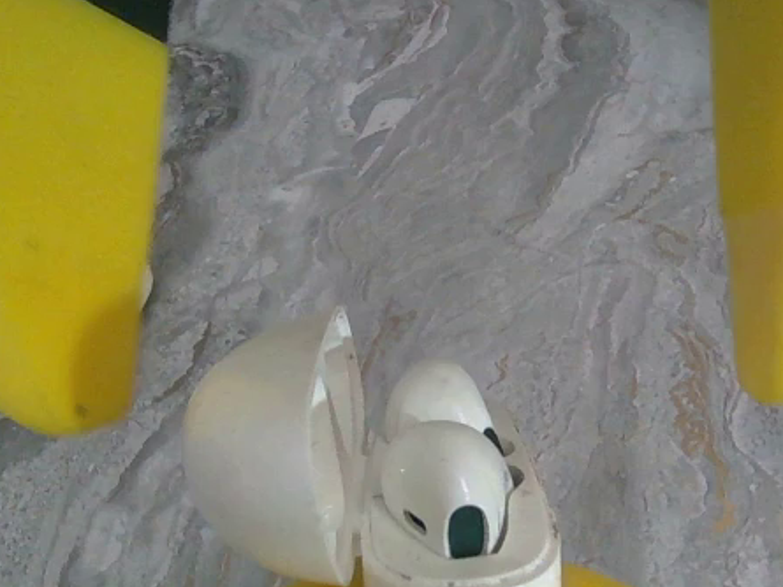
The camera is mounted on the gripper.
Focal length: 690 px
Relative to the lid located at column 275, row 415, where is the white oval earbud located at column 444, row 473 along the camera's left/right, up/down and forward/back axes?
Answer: 1.5 centimetres right, then 0.6 centimetres down, then 0.5 centimetres forward
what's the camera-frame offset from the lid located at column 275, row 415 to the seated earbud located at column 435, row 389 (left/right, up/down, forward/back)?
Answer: 1.4 centimetres right, then 0.2 centimetres up, then 1.4 centimetres forward
